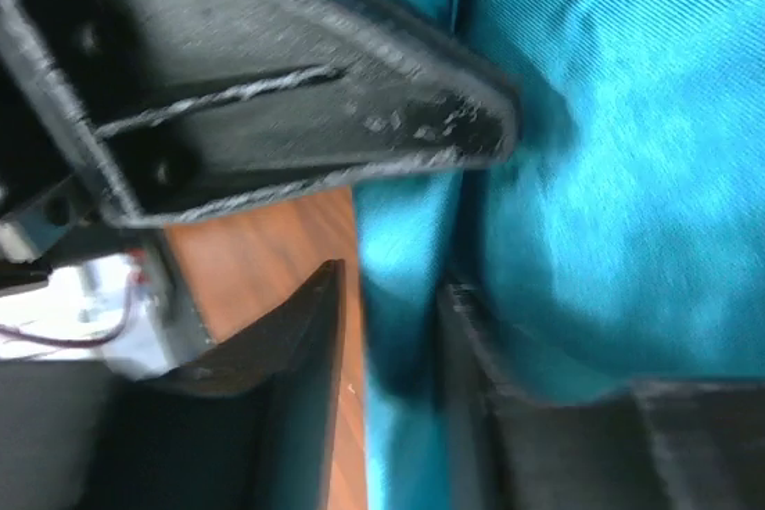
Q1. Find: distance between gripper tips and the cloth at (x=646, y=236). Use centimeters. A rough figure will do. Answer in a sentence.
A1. The cloth sits 7 cm from the gripper's fingertips.

